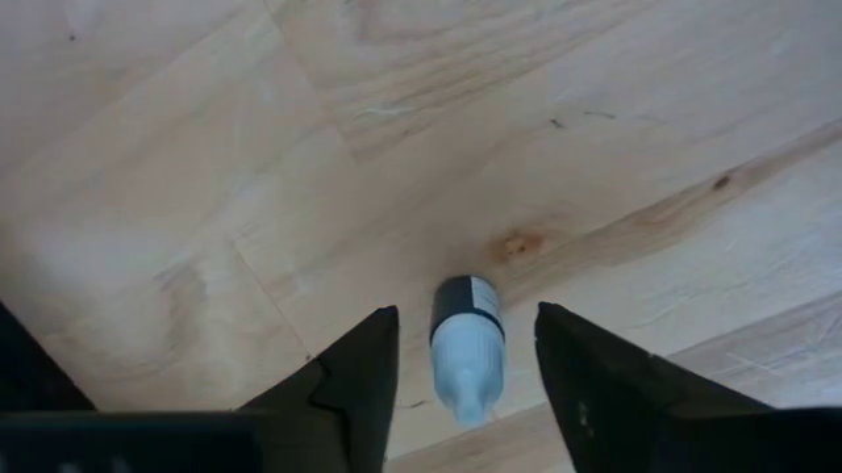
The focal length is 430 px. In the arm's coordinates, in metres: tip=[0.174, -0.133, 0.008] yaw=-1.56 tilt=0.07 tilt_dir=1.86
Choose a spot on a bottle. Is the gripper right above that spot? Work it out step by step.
Bottle: pixel (466, 327)
Spot straight below the gripper: (463, 314)
Gap right in the picture ≈ 0.000 m
Gap up in the picture ≈ 0.004 m
Picture right, in the arm's axes = (cos(yaw), sin(yaw)) = (cos(-1.56), sin(-1.56)) = (0.011, -1.000)
Picture up, in the arm's axes = (-sin(yaw), cos(yaw)) = (1.000, 0.011)
Move = gap right × picture right + gap up × picture up = 0.000 × (0.011, -1.000) + 0.004 × (1.000, 0.011) = (0.004, 0.000) m
New position = tip + move = (0.174, -0.133) + (0.004, 0.000) = (0.178, -0.133) m
Length of the move = √(0.004² + 0.000²) = 0.004 m
Lined up (within 0.02 m)? 0.004 < 0.02, so yes
